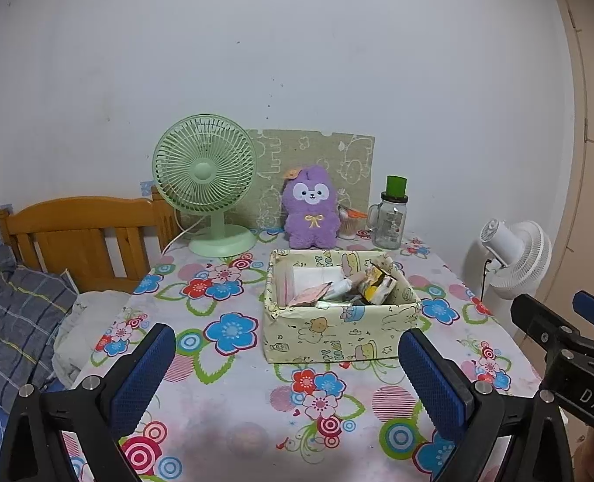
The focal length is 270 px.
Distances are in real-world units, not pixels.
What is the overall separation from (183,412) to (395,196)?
63.2 centimetres

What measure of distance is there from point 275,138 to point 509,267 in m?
0.853

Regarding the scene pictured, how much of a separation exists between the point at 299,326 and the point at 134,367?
24.2 cm

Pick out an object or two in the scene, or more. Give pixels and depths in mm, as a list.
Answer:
- patterned board (319,158): 729 mm
- box (339,329): 306 mm
- purple plush toy (312,210): 658 mm
- small jar (352,223): 720 mm

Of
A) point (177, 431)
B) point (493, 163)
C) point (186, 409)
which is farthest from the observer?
point (493, 163)

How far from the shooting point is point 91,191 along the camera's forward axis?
686mm

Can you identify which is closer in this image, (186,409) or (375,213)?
(186,409)

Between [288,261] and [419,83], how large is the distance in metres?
0.670

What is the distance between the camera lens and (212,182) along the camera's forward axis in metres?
0.505

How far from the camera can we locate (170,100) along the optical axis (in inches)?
24.40

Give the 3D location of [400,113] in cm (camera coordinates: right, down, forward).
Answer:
(30.5, -37.5, 68.4)

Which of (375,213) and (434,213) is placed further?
(434,213)

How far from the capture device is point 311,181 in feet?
2.274

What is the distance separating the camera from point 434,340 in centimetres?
37.3

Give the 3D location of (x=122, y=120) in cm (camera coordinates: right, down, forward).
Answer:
(-51.2, -36.7, 61.8)

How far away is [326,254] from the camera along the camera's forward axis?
0.436 m

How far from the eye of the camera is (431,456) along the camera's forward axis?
0.646 feet

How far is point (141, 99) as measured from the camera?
60.3cm
